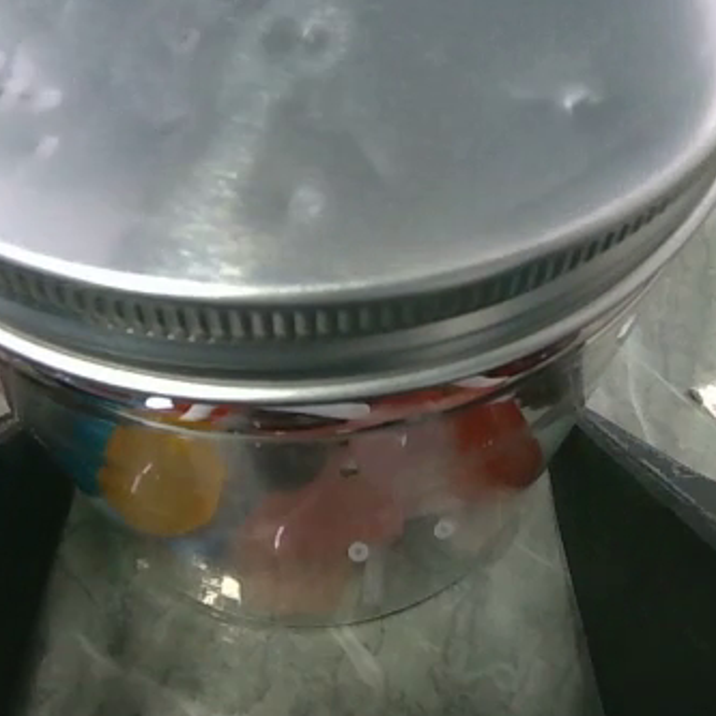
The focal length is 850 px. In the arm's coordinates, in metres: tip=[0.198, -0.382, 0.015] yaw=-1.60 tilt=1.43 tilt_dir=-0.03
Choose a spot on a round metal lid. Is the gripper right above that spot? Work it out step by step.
Round metal lid: at (179, 82)
Going straight down, the gripper lands at: (312, 423)
Offset right in the image ≈ -0.007 m
Offset up in the image ≈ -0.017 m, after correcting for the viewing angle (in raw pixels, the point is above the landing spot)
Image right, in the arm's axes = (cos(yaw), sin(yaw)) = (cos(-1.60), sin(-1.60)) = (-0.029, -1.000)
Image up, in the arm's axes = (-sin(yaw), cos(yaw)) = (1.000, -0.029)
Move = offset right × image right + offset up × image up = -0.007 × (-0.029, -1.000) + (-0.017) × (1.000, -0.029) = (-0.017, 0.007) m
Target = tip + move = (0.198, -0.382) + (-0.017, 0.007) = (0.181, -0.375) m
Distance to move = √((-0.017)² + 0.007²) = 0.018 m
Lined up (within 0.02 m)? 0.018 < 0.02, so yes
